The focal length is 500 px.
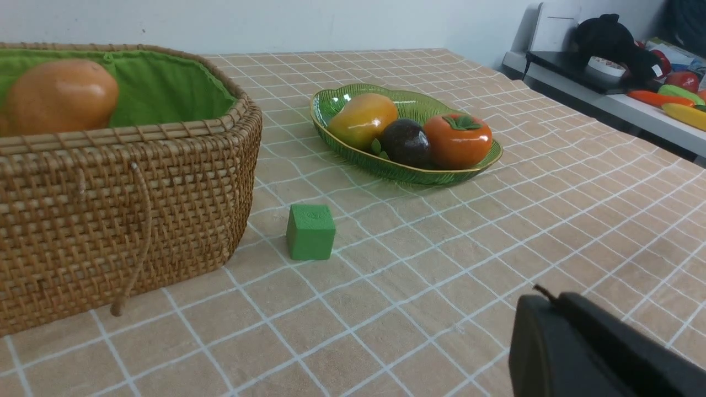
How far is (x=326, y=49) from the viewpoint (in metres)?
0.98

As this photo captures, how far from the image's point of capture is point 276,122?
2.155 ft

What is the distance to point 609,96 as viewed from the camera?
122.0 centimetres

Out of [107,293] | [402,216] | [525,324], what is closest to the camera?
[525,324]

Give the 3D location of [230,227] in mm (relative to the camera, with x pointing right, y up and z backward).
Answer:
(-95, -17, -378)

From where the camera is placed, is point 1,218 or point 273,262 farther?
point 273,262

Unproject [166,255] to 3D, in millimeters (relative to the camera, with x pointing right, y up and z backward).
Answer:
(-132, -35, -348)

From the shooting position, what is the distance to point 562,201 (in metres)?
0.65

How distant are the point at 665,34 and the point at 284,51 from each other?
66.60 inches

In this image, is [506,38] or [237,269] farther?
[506,38]

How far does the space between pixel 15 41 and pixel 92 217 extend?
1.595 ft

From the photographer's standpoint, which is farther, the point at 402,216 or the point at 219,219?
the point at 402,216

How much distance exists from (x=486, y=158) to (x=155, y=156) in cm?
43.1

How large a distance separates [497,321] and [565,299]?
0.33 meters

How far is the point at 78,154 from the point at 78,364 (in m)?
0.12

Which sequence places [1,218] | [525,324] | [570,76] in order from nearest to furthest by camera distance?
[525,324], [1,218], [570,76]

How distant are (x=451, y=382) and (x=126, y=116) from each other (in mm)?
338

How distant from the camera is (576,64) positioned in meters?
1.37

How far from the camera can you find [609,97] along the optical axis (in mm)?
1216

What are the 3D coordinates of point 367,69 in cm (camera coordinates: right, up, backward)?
(2.0, 25.6, -94.7)

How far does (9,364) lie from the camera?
286mm

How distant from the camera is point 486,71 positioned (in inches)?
44.97

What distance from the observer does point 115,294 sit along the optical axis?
1.113 ft
